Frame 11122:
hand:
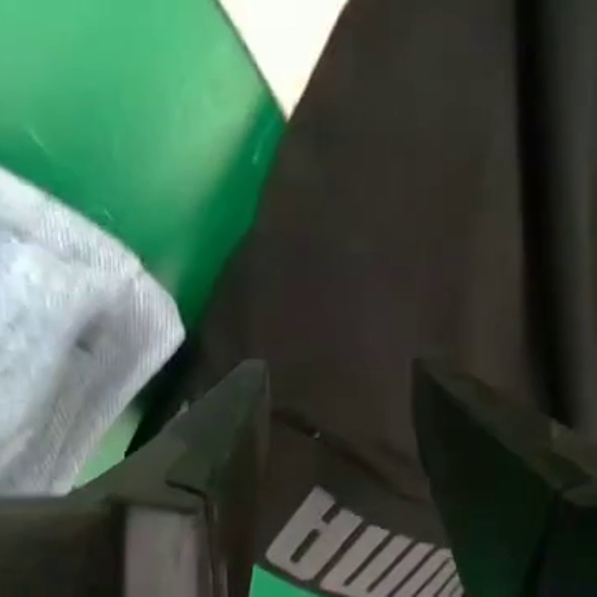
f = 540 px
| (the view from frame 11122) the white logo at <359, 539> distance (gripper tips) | 4.3 in |
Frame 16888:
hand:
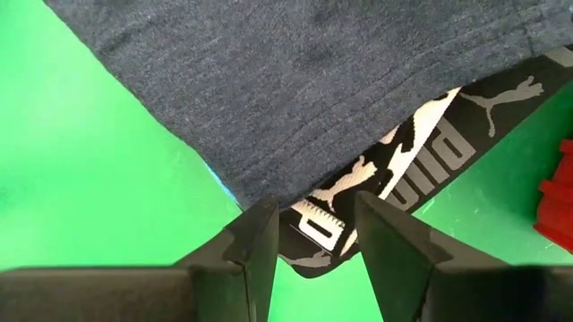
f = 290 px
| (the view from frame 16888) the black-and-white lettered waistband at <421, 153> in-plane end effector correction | Right: 2.1 in, then up: 0.5 in |
